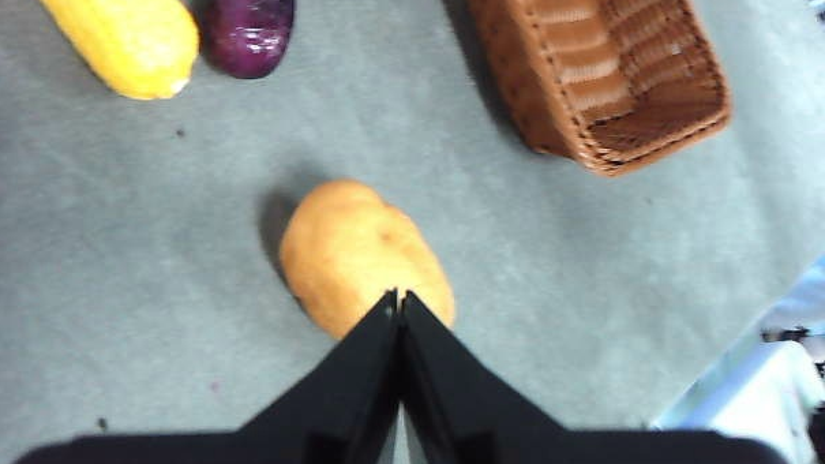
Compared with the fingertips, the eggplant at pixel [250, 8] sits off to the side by 3 in to the left.
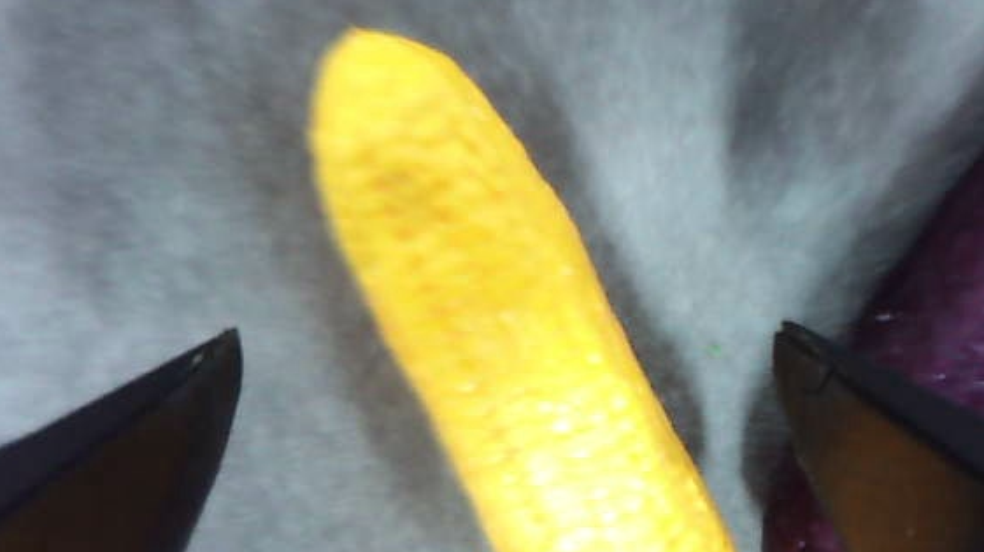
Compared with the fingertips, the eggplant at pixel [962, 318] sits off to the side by 3 in to the right.
